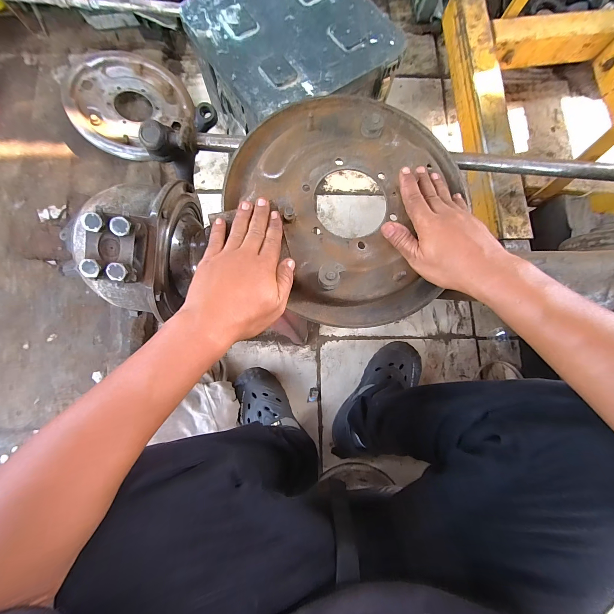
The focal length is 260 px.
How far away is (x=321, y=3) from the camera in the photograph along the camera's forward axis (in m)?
0.558

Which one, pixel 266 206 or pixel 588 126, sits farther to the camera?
pixel 588 126

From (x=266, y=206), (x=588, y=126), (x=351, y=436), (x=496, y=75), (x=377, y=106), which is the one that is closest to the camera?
(x=266, y=206)

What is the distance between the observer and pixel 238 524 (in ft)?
0.776

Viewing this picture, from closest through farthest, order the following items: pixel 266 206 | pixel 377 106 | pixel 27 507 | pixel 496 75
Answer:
1. pixel 27 507
2. pixel 266 206
3. pixel 377 106
4. pixel 496 75

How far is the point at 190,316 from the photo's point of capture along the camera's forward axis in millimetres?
221

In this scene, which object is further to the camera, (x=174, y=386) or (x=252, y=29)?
(x=252, y=29)

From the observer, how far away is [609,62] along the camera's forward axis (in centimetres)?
66.0

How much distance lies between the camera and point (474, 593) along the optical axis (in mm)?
248

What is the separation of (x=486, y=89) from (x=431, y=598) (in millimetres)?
879

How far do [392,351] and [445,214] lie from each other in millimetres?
384

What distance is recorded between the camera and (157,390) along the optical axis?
197mm

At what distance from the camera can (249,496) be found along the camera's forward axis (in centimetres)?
26.4

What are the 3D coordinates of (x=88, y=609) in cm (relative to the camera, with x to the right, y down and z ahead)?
(-14.3, 19.9, 17.2)

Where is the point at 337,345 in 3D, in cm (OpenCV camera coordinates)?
(7.8, 9.5, 65.5)

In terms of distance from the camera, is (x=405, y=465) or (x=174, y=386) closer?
(x=174, y=386)

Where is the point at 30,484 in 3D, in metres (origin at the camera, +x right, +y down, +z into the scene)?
(-0.168, 0.108, 0.159)

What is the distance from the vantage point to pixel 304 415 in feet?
2.017

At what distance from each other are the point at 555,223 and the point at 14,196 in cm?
129.0

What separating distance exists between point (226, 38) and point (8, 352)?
2.740ft

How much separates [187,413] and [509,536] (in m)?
0.508

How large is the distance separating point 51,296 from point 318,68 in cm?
78.7

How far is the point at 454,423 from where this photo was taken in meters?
0.329
